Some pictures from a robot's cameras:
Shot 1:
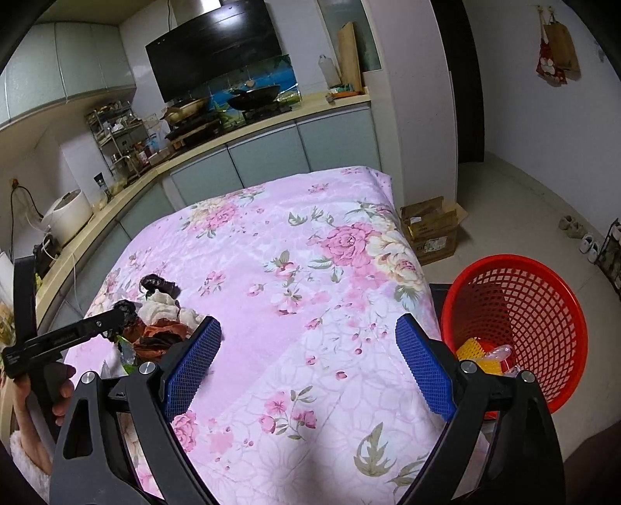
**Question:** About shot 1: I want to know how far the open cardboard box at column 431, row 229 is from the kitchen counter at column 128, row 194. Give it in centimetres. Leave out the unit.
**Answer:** 136.8

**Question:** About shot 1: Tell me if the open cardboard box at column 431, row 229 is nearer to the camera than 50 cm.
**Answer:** No

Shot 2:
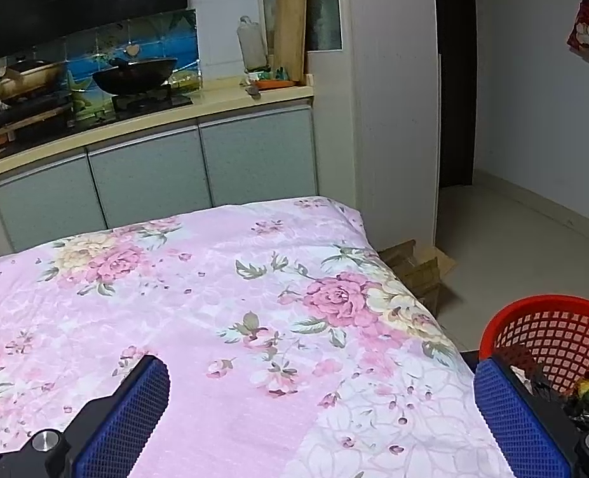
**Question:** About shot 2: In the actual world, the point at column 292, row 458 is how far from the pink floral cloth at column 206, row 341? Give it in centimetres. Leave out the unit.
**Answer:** 14.5

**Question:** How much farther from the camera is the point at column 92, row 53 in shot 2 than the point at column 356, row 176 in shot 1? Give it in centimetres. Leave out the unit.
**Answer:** 91.5

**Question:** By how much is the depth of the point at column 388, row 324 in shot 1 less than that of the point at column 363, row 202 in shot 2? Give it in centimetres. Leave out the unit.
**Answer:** 96.9

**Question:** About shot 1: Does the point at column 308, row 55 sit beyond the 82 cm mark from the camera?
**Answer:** Yes

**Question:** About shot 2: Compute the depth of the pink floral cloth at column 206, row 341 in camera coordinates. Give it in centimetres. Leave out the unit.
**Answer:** 33.7

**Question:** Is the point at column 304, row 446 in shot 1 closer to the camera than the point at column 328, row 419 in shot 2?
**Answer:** Yes

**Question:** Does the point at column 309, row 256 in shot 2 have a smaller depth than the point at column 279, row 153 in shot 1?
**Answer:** Yes

